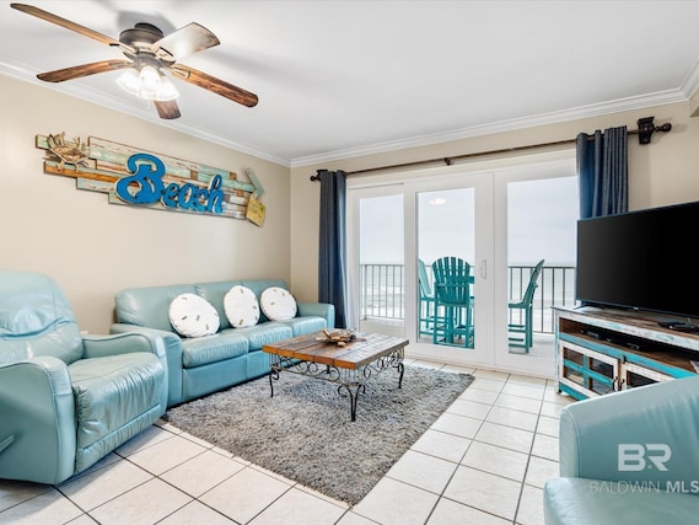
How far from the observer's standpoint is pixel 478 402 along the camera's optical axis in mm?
2792

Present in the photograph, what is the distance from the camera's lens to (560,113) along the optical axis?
3202mm

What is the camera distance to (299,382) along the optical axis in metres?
3.13

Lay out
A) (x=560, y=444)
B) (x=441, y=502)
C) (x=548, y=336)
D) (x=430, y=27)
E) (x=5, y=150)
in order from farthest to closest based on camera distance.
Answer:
1. (x=548, y=336)
2. (x=5, y=150)
3. (x=430, y=27)
4. (x=441, y=502)
5. (x=560, y=444)

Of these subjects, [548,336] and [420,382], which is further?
[548,336]

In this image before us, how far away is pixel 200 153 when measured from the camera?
3717mm

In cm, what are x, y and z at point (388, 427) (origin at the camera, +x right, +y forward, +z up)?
(26, 234, -108)

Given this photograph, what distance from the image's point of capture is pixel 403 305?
412 centimetres

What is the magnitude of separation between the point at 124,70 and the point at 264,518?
2.89m

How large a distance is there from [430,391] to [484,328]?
106 cm

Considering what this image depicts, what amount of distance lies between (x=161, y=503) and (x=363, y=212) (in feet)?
11.4

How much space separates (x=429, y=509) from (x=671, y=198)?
2965mm

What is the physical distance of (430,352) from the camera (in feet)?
13.0

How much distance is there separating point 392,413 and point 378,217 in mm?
2427

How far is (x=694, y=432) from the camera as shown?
1159 mm

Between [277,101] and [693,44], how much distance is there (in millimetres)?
2843

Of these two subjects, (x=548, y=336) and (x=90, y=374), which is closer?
(x=90, y=374)

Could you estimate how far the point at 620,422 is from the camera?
1195 mm

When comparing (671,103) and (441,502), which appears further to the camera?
(671,103)

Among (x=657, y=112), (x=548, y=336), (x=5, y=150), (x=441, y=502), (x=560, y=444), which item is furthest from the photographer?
(x=548, y=336)

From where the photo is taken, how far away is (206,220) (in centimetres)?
379

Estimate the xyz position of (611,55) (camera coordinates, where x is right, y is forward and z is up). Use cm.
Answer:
(170, 233, 134)

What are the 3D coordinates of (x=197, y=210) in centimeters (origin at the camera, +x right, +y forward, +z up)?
(-157, 366, 53)
